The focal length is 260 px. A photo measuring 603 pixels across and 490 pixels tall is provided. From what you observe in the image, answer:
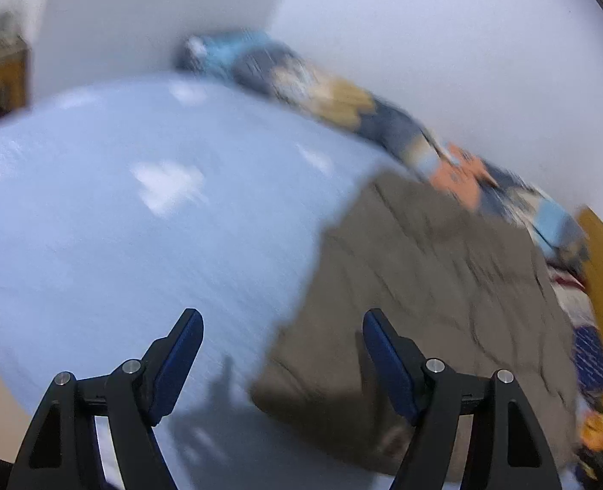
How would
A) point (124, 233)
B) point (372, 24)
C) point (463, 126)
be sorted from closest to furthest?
point (124, 233) < point (372, 24) < point (463, 126)

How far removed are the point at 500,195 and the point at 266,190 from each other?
2.688 feet

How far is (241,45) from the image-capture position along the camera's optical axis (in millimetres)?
638

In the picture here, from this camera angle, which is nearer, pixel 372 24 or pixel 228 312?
pixel 228 312

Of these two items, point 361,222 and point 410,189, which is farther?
point 410,189

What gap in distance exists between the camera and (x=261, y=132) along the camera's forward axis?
18.65 inches

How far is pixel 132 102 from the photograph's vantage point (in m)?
0.399

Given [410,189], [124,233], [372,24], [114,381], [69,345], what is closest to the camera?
[114,381]

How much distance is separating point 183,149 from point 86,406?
36.5 cm

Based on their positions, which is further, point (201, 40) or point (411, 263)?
point (201, 40)

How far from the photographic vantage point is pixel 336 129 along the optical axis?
26.45 inches

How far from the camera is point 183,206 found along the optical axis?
0.268 meters

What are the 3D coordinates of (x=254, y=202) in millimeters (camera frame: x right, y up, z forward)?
(-57, 52, 316)

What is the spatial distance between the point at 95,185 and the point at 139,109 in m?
0.252

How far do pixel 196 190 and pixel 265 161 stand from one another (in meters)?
0.141

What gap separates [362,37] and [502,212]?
0.904 m

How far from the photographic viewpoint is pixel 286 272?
260 millimetres

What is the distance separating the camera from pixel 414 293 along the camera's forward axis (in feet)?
0.563

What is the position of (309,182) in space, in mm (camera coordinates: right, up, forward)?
(12, 97, 400)

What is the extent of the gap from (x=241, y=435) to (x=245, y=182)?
0.291m

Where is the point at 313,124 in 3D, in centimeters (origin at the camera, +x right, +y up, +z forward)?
(3.4, 30.8, 62.6)

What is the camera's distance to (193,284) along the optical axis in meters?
0.211

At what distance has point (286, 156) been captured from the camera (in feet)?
1.423
